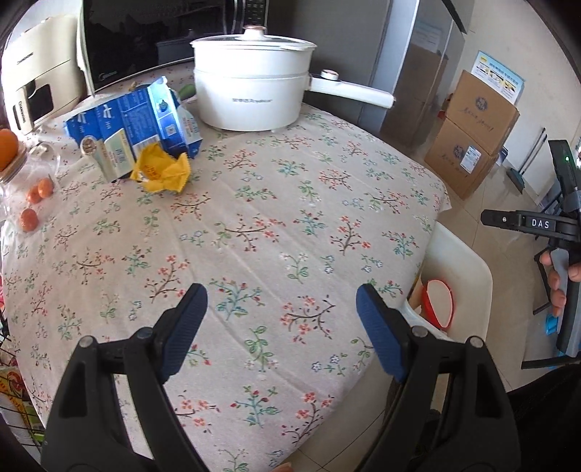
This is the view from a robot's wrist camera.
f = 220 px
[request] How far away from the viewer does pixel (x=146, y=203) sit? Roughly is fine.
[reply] 27 cm
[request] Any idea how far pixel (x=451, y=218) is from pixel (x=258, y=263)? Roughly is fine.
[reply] 95 cm
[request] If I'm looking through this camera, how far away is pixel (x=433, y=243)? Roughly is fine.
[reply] 39 cm
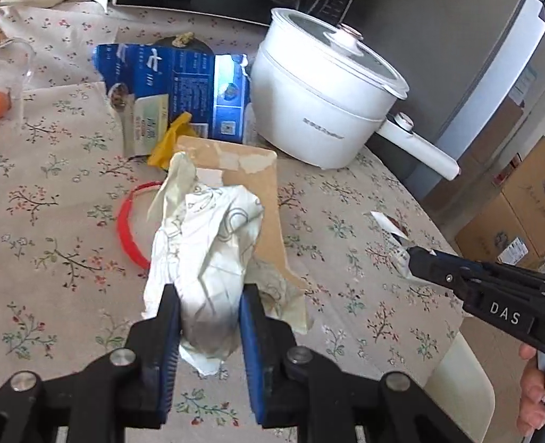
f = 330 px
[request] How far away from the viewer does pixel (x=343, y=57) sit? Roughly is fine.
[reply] 36 cm
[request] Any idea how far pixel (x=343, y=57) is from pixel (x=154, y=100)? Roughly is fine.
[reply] 23 cm
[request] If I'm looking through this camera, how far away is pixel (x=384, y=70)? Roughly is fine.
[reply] 44 cm
